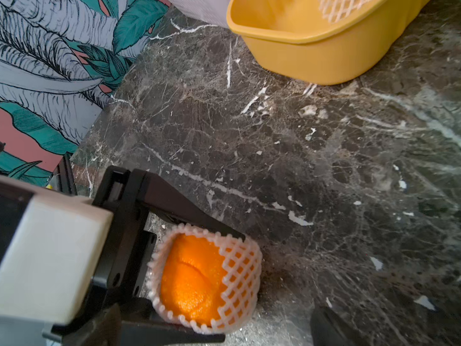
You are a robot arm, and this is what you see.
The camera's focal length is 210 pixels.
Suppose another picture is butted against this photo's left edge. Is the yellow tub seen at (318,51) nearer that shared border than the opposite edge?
no
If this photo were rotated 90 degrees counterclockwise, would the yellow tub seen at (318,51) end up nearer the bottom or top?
top
